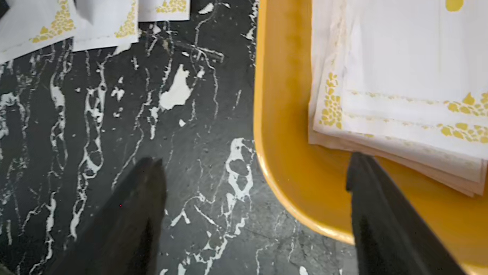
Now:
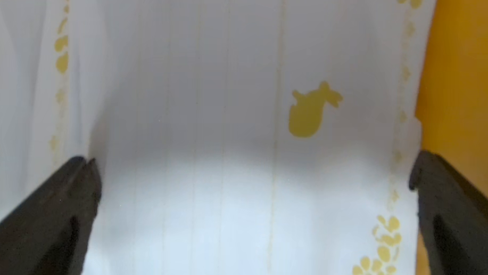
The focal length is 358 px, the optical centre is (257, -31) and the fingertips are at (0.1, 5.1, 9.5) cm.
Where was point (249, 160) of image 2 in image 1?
[427, 23]
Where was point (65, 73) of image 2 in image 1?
out of view
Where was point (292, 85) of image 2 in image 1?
out of view
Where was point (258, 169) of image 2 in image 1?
[431, 27]
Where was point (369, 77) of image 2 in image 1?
out of view
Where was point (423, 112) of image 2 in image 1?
out of view
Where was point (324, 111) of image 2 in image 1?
out of view
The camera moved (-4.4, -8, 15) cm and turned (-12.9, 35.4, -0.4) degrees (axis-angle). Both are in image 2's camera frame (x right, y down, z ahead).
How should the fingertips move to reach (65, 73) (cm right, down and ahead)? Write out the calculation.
In image 1: out of view, so can't triangulate
Depth ≈ 9.4 cm
Right of the camera = (x - centre x) · depth / focal length = (65 - 257) · 9.4 / 358 = -5.0 cm
Down from the camera = (y - centre y) · depth / focal length = (73 - (-31)) · 9.4 / 358 = 2.7 cm
Offset = (right, down, depth) - fingertips = (-5.0, 2.7, 9.4) - (0.1, 5.1, 9.5) = (-5.1, -2.4, -0.1) cm
If I closed now, would that point be between the fingertips? no
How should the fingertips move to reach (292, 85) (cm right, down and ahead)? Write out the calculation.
In image 1: out of view, so can't triangulate
Depth ≈ 9.7 cm
Right of the camera ≈ 1.0 cm
Down from the camera ≈ 2.9 cm
Offset = (right, down, depth) - fingertips = (1.0, 2.9, 9.7) - (0.1, 5.1, 9.5) = (0.9, -2.2, 0.2) cm
If I closed now, would that point be between the fingertips? no
